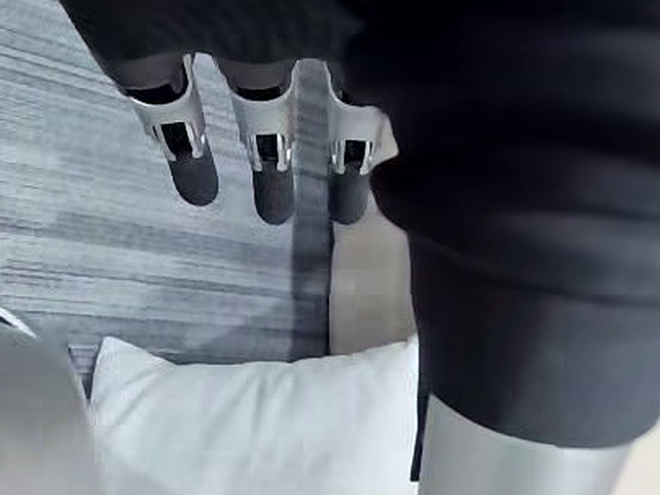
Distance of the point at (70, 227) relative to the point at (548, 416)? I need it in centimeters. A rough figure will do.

56

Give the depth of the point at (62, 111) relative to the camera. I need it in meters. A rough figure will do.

0.55

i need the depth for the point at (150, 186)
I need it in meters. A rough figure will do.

0.58

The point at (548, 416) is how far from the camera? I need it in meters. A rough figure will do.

0.06

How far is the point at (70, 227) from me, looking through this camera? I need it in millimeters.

535

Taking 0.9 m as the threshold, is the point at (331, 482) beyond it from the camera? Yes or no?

No

